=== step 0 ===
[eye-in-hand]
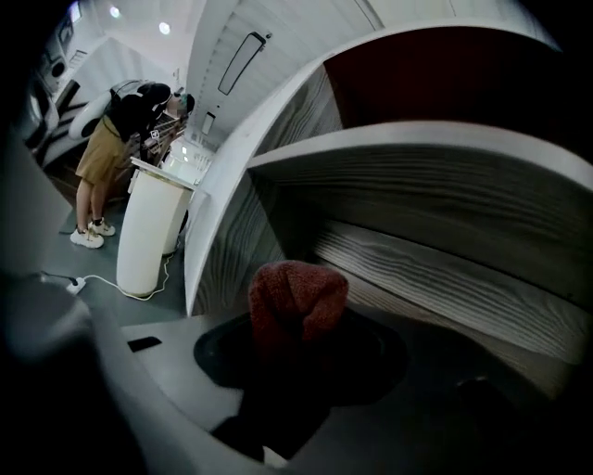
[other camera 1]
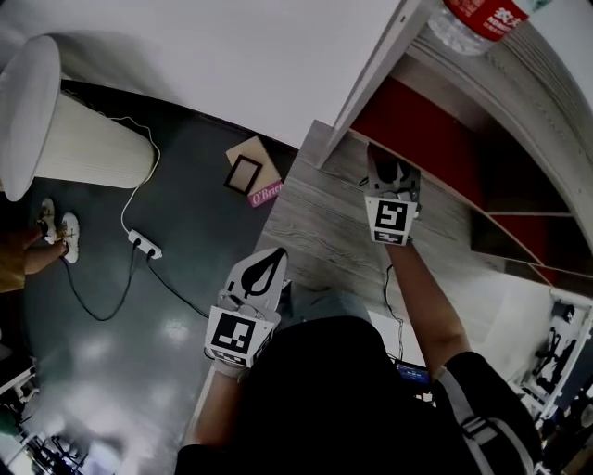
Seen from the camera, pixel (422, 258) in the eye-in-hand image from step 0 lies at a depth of 10.3 centimeters.
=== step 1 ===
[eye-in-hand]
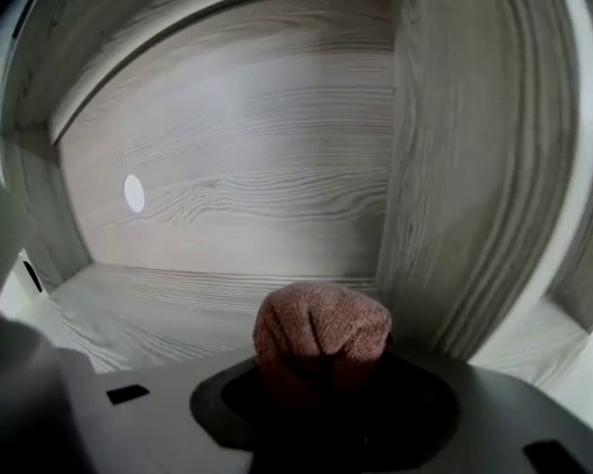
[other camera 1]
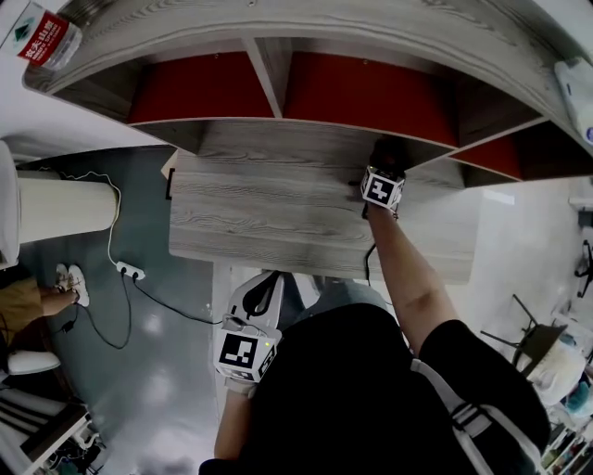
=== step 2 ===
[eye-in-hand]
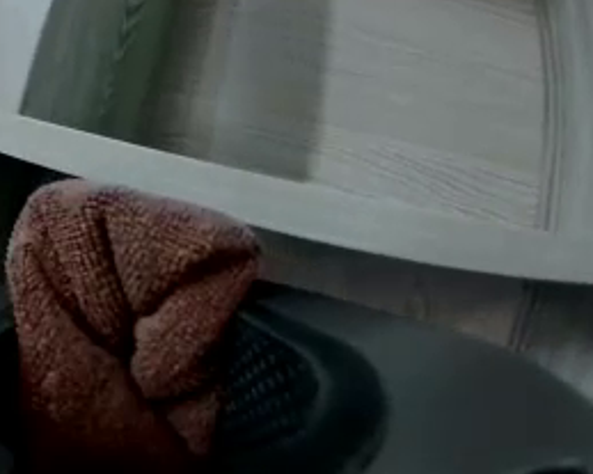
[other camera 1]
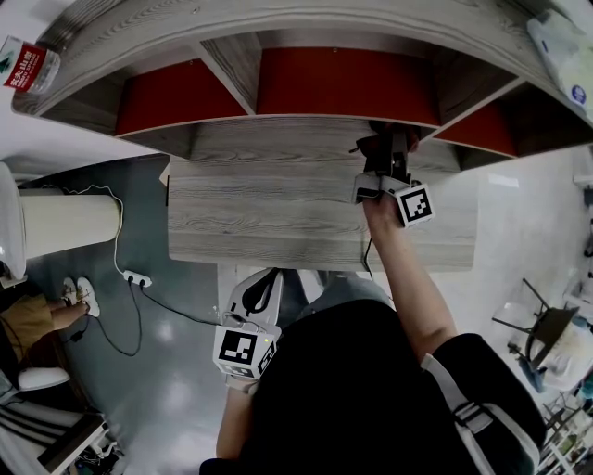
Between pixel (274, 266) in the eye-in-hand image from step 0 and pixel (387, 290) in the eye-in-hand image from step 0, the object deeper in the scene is pixel (387, 290) in the eye-in-hand image from step 0.
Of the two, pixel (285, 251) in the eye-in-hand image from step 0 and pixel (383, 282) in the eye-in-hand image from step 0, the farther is pixel (285, 251) in the eye-in-hand image from step 0.
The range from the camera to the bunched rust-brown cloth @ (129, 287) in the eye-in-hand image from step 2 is 7.3 centimeters.
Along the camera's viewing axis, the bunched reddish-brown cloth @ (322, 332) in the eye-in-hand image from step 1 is 7.8 centimeters out.
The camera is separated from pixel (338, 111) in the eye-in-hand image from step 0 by 17.7 centimeters.
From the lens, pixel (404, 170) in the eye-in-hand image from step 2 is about 22.4 centimeters away.
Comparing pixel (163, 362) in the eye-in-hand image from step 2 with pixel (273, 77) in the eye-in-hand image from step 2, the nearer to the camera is pixel (163, 362) in the eye-in-hand image from step 2.
